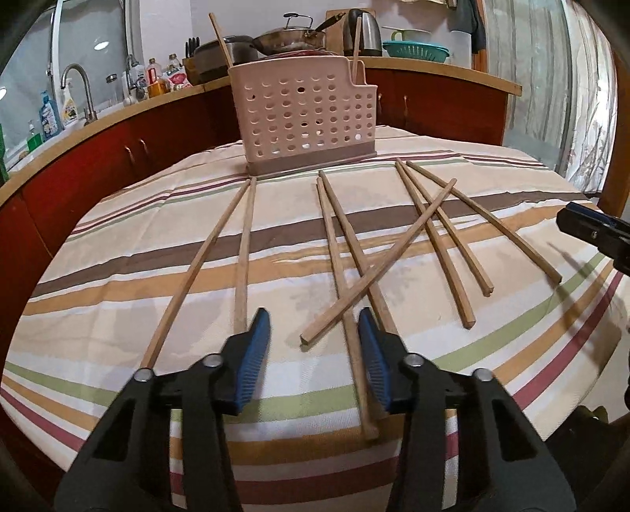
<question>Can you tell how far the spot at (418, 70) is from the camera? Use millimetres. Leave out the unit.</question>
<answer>497</answer>
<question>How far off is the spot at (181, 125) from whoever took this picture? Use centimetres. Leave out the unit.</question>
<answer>70.6</answer>
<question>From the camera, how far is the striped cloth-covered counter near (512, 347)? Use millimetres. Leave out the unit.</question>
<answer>100</answer>
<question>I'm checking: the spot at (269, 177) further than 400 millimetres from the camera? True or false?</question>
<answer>false</answer>
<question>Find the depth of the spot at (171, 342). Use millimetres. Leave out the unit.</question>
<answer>125</answer>
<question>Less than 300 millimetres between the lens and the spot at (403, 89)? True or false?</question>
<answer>false</answer>
